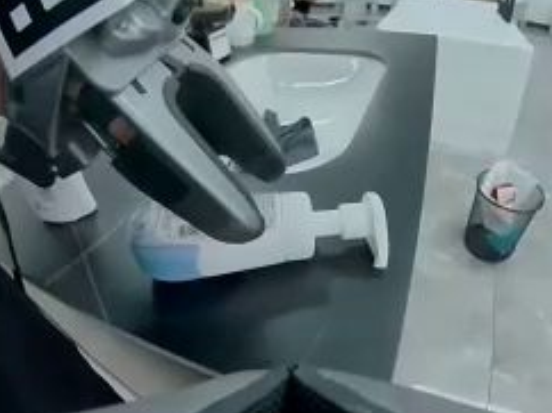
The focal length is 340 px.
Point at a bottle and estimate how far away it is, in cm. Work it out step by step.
Position in the image: (169, 249)
Edge pixels: (131, 242), (386, 227)
Size in pixels = sqrt((386 - 131)**2 + (242 - 227)**2) = 255 px
True size ~ 16.7 cm
Depth = focal length * true size / size in pixels = 340 * 16.7 / 255 = 22.3 cm
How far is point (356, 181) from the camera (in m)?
0.312
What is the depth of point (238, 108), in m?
0.223
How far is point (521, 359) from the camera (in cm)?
87.3
